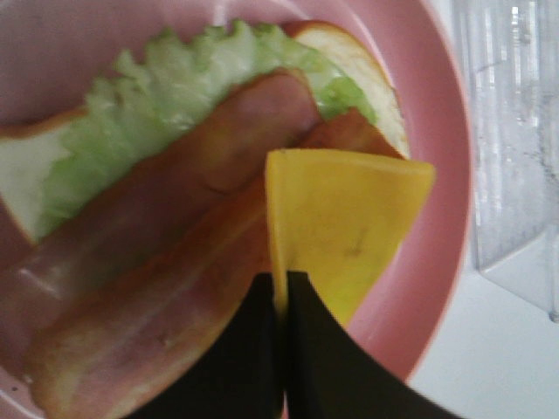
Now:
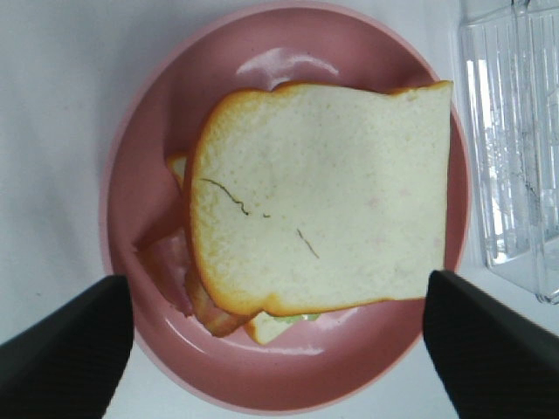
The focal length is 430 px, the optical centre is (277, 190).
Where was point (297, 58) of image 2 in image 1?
out of view
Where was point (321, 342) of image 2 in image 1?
hidden
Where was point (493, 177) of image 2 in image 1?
[492, 157]
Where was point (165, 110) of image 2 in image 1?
out of view
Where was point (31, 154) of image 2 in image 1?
out of view
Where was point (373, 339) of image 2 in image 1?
hidden
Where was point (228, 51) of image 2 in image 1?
out of view
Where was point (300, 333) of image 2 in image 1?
hidden
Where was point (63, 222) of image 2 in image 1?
out of view
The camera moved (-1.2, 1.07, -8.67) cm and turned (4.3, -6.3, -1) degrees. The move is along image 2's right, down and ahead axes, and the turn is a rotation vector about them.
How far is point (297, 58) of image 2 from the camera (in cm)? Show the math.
In image 1: out of view, so can't triangulate
Depth ≈ 22.8 cm
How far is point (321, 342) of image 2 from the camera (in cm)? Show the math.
In image 1: hidden, so can't triangulate
Depth ≈ 25.7 cm
